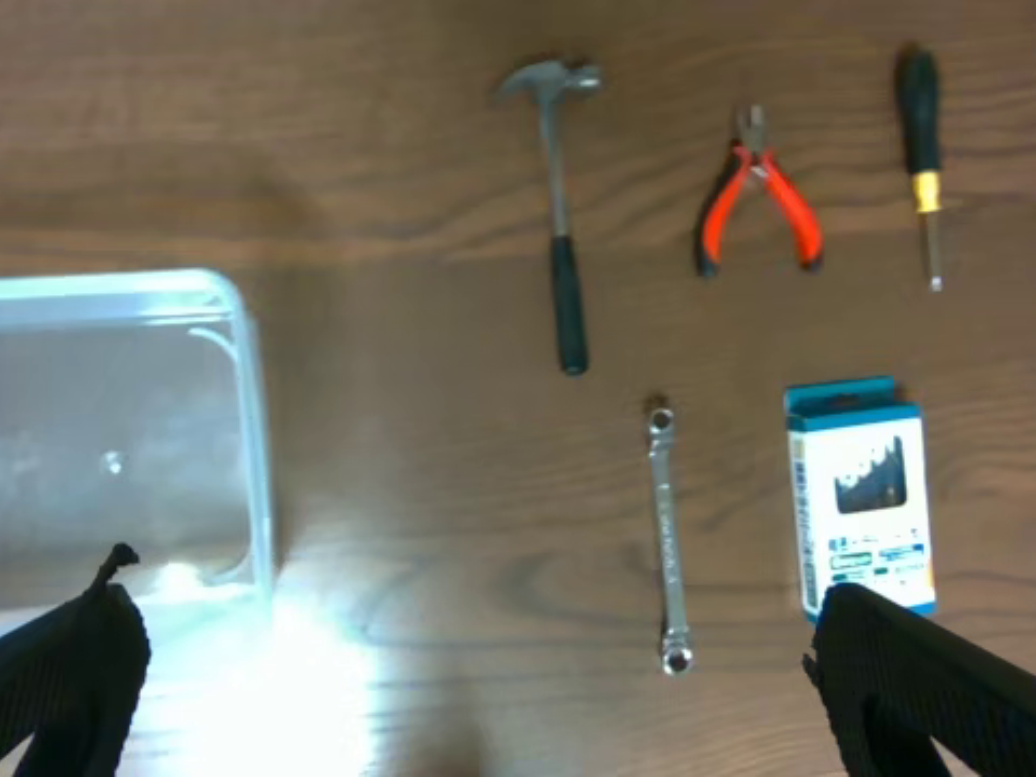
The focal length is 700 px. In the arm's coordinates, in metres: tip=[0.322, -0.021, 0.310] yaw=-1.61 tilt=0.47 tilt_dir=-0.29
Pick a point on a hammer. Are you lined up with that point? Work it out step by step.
Hammer: pixel (549, 78)
Where the gripper would land: (405, 455)
Offset right in the picture ≈ 0.081 m
Offset up in the picture ≈ 0.223 m
Picture right, in the arm's axes = (cos(yaw), sin(yaw)) = (cos(-1.61), sin(-1.61)) = (-0.039, -0.999)
Picture up, in the arm's axes = (-sin(yaw), cos(yaw)) = (0.999, -0.039)
Move = offset right × picture right + offset up × picture up = 0.081 × (-0.039, -0.999) + 0.223 × (0.999, -0.039) = (0.220, -0.090) m
Goal = tip + move = (0.322, -0.021) + (0.220, -0.090) = (0.542, -0.111) m
Distance to move = √(0.220² + (-0.090)²) = 0.238 m
Lined up (within 0.02 m)? 0.238 ≥ 0.02, so no
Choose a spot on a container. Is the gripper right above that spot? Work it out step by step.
Container: pixel (31, 424)
Where the gripper would land: (405, 455)
Offset right in the picture ≈ -0.209 m
Offset up in the picture ≈ 0.017 m
Picture right, in the arm's axes = (cos(yaw), sin(yaw)) = (cos(-1.61), sin(-1.61)) = (-0.039, -0.999)
Picture up, in the arm's axes = (-sin(yaw), cos(yaw)) = (0.999, -0.039)
Move = offset right × picture right + offset up × picture up = -0.209 × (-0.039, -0.999) + 0.017 × (0.999, -0.039) = (0.025, 0.208) m
Goal = tip + move = (0.322, -0.021) + (0.025, 0.208) = (0.347, 0.187) m
Distance to move = √(0.025² + 0.208²) = 0.209 m
Lined up (within 0.02 m)? 0.209 ≥ 0.02, so no
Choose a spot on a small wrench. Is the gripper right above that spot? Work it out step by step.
Small wrench: pixel (678, 659)
Where the gripper would land: (405, 455)
Offset right in the picture ≈ 0.170 m
Offset up in the picture ≈ -0.126 m
Picture right, in the arm's axes = (cos(yaw), sin(yaw)) = (cos(-1.61), sin(-1.61)) = (-0.039, -0.999)
Picture up, in the arm's axes = (-sin(yaw), cos(yaw)) = (0.999, -0.039)
Move = offset right × picture right + offset up × picture up = 0.170 × (-0.039, -0.999) + (-0.126) × (0.999, -0.039) = (-0.133, -0.165) m
Goal = tip + move = (0.322, -0.021) + (-0.133, -0.165) = (0.189, -0.186) m
Distance to move = √((-0.133)² + (-0.165)²) = 0.212 m
Lined up (within 0.02 m)? 0.212 ≥ 0.02, so no
